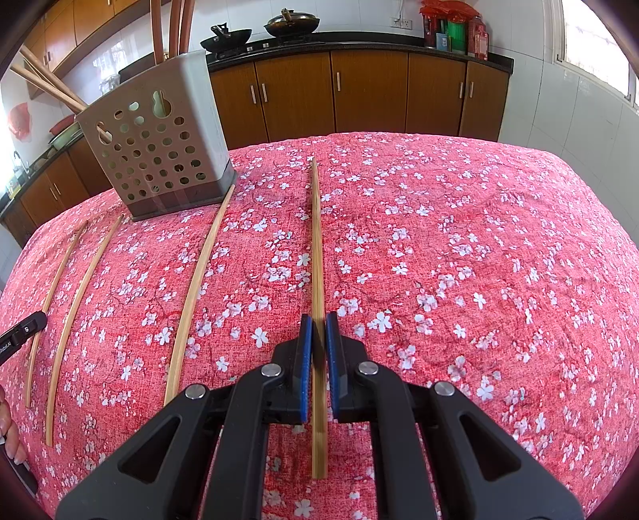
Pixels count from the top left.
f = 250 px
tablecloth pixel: <459, 260>
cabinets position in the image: <359, 92>
